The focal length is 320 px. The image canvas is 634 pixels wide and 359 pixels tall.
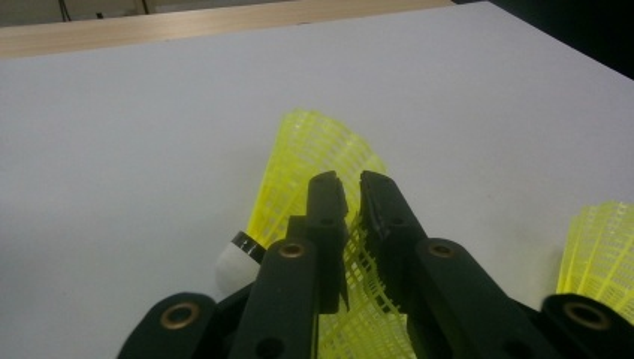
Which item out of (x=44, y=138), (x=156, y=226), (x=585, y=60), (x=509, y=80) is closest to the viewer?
(x=156, y=226)

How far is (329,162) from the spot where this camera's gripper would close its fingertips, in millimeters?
17

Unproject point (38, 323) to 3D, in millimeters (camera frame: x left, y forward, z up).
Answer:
(109, 126, -57)

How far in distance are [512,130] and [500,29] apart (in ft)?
0.648

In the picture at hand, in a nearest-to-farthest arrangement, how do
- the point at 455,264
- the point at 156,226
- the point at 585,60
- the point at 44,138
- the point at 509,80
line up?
the point at 455,264, the point at 156,226, the point at 44,138, the point at 509,80, the point at 585,60

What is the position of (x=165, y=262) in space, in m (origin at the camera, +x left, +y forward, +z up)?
(0.069, 0.148, -0.038)

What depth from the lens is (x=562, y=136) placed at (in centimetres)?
24.7

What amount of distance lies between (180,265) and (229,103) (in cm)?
12.3

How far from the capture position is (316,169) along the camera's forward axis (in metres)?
0.120

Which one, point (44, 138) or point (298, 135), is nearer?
point (298, 135)

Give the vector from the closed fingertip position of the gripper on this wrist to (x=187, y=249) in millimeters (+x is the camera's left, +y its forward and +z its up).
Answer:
(72, 41, -27)

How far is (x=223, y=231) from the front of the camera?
162mm

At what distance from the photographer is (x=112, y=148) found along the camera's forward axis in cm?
18.9

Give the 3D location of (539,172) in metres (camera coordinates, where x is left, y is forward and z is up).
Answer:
(-0.150, 0.216, 0.004)

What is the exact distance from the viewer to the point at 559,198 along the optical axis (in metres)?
0.203

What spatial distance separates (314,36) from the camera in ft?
1.008

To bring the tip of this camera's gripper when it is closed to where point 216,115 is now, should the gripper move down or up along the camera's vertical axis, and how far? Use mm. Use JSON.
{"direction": "up", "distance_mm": 49}

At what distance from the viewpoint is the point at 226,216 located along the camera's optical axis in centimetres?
16.8

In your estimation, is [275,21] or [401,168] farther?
[275,21]

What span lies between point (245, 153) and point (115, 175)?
7.2cm

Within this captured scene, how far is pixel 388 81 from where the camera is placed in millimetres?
269

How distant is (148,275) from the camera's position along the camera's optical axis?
0.143 metres

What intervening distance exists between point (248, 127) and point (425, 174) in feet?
0.386

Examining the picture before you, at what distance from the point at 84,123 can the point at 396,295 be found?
21.5 centimetres

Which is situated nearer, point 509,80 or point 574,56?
point 509,80

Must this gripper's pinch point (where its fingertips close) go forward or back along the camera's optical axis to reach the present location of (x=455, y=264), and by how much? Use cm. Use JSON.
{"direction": "back", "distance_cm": 4.9}

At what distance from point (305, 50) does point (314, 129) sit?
0.636 feet
